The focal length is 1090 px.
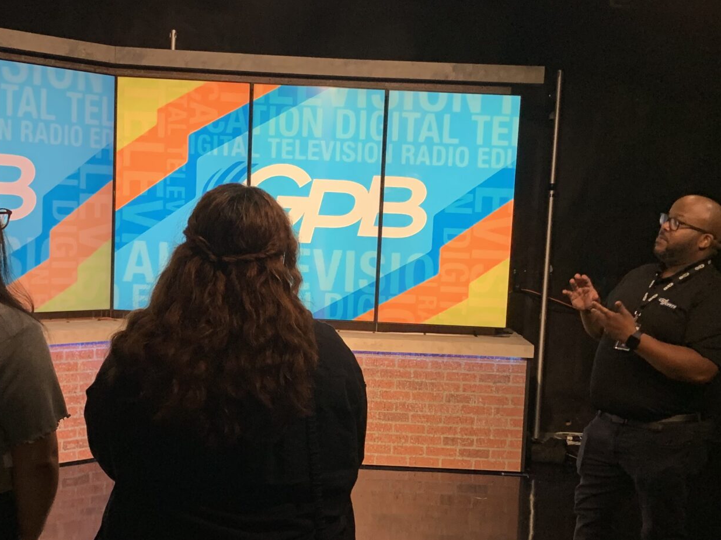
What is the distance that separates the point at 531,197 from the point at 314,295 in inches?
66.3

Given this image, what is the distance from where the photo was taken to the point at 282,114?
23.4ft

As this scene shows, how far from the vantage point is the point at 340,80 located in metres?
7.12

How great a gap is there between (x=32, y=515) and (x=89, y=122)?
5082 millimetres

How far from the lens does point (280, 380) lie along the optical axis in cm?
177

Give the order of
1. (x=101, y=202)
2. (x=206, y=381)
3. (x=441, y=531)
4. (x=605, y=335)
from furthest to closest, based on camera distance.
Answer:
(x=101, y=202), (x=441, y=531), (x=605, y=335), (x=206, y=381)

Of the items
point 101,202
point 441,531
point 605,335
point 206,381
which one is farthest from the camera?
point 101,202

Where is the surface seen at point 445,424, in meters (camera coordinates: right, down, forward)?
(0.53, 0.97, 6.75)

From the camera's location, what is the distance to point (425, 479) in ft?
21.4

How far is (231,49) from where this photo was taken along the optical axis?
7.63 metres

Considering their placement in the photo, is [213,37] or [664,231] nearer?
[664,231]

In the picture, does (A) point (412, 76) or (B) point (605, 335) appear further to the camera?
(A) point (412, 76)

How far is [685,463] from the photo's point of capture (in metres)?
3.73

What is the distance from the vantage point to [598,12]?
24.7 feet

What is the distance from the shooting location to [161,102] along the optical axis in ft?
23.2

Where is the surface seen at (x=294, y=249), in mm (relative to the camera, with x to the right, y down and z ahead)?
(-116, -36, 1915)

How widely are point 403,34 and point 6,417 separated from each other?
235 inches

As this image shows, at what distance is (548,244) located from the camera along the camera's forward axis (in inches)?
290

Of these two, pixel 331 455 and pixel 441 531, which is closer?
pixel 331 455

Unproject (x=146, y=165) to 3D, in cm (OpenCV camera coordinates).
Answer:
(-138, -67, 706)

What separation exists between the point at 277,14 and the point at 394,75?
1.10 m

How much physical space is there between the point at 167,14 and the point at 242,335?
20.4ft

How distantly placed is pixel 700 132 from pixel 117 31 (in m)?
4.07
